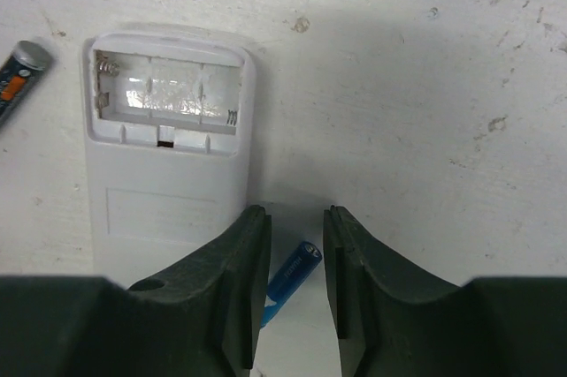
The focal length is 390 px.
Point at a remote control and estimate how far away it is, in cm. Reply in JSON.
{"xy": [166, 192], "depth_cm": 13.0}
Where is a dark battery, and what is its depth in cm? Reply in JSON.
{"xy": [1, 91], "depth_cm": 12.9}
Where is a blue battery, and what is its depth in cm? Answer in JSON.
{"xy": [293, 274], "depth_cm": 15.4}
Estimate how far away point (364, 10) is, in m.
0.125
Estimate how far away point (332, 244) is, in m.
0.124
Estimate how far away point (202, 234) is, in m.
0.135
